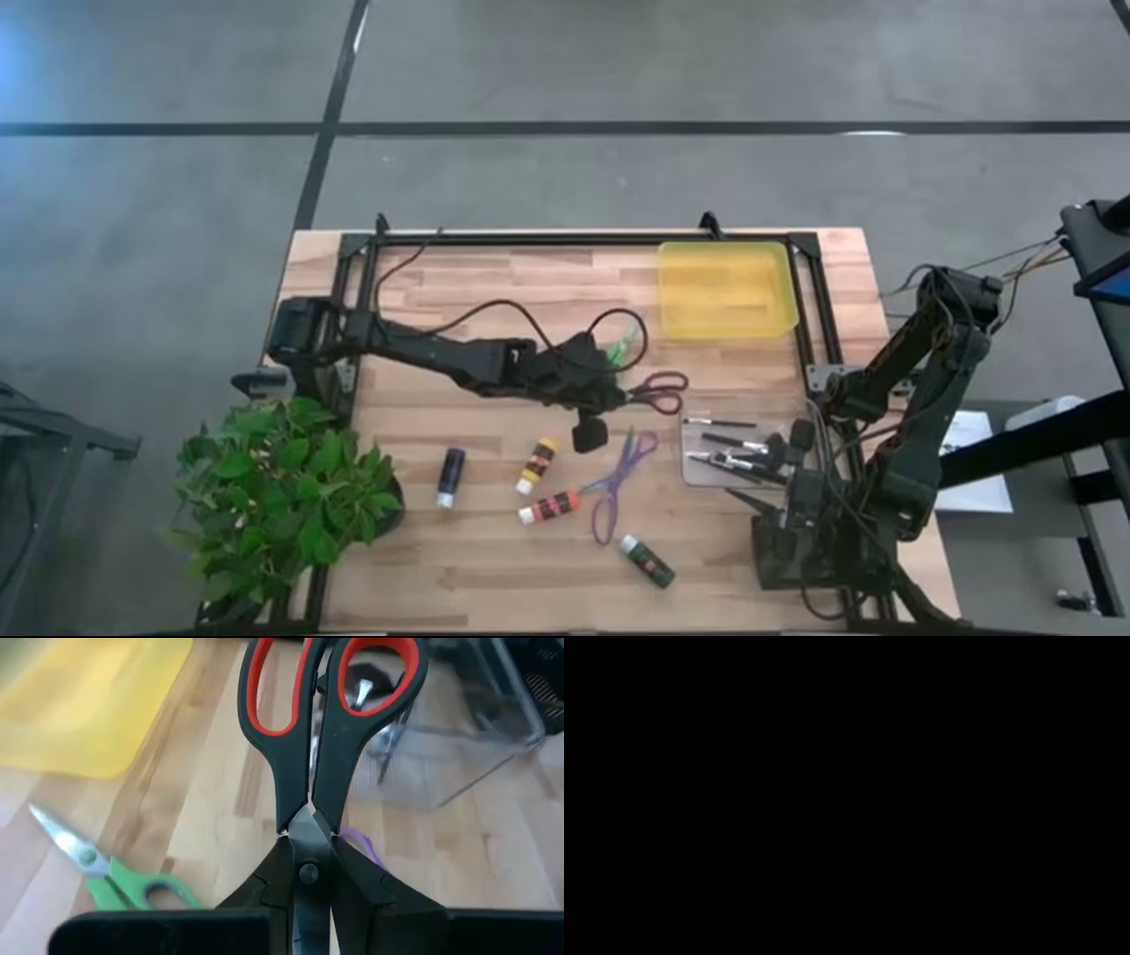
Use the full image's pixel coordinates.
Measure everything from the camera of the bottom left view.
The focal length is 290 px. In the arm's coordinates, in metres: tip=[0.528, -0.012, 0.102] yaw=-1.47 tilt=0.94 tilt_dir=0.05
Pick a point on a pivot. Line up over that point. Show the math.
Pivot: at (307, 873)
Where the gripper would land: (311, 848)
Gap right in the image ≈ -0.003 m
Gap up in the image ≈ -0.012 m
Image right, in the arm's axes = (cos(yaw), sin(yaw)) = (cos(-1.47), sin(-1.47)) = (0.101, -0.995)
Image up, in the arm's axes = (-sin(yaw), cos(yaw)) = (0.995, 0.101)
Move = gap right · image right + gap up · image up = -0.003 · (0.101, -0.995) + (-0.012) · (0.995, 0.101) = (-0.012, 0.002) m
Goal = tip + move = (0.528, -0.012) + (-0.012, 0.002) = (0.516, -0.010) m
Distance to move = √((-0.012)² + 0.002²) = 0.012 m
Lined up to begin with (within 0.02 m)? 0.012 < 0.02, so yes
